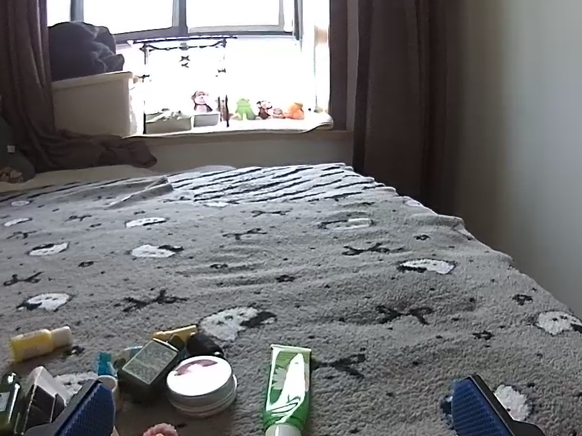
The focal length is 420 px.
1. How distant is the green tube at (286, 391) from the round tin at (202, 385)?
3.1 inches
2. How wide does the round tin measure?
2.6 inches
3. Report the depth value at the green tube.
14.8 inches
